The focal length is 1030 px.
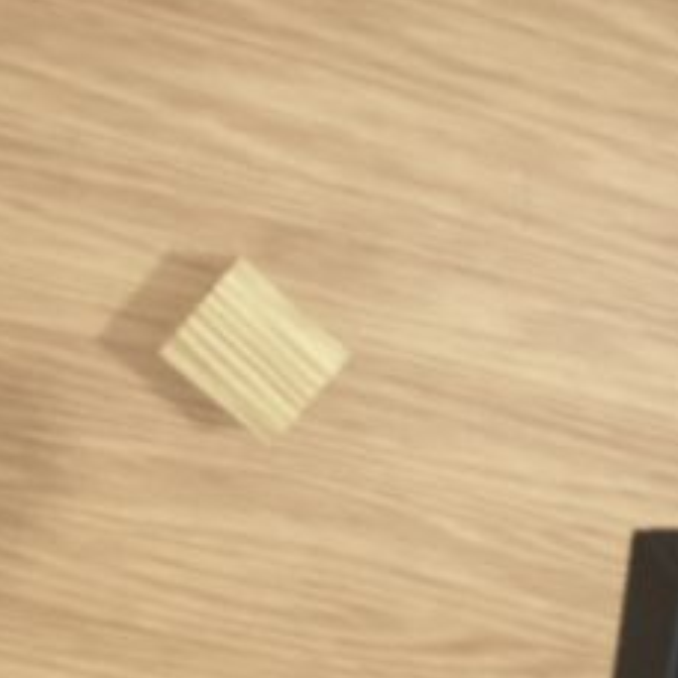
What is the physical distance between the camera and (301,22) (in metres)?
0.24

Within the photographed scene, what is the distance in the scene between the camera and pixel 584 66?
0.25 meters

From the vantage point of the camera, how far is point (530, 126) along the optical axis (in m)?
0.25

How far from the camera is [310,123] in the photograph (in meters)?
0.24

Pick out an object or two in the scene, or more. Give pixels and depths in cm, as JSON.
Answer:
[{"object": "block", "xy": [254, 352], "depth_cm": 22.3}]

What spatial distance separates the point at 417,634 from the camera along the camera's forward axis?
25.8cm

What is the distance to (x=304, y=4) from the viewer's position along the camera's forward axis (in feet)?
0.79
